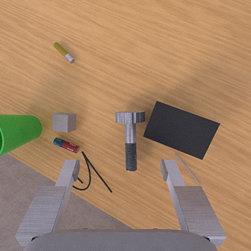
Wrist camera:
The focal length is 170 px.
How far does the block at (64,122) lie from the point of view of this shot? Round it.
11 in

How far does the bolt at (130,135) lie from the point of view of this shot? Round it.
10 in

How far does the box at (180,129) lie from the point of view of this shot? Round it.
8 in

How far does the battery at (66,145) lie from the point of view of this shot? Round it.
12 in

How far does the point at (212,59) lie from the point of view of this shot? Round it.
10 in

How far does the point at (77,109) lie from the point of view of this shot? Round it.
12 in

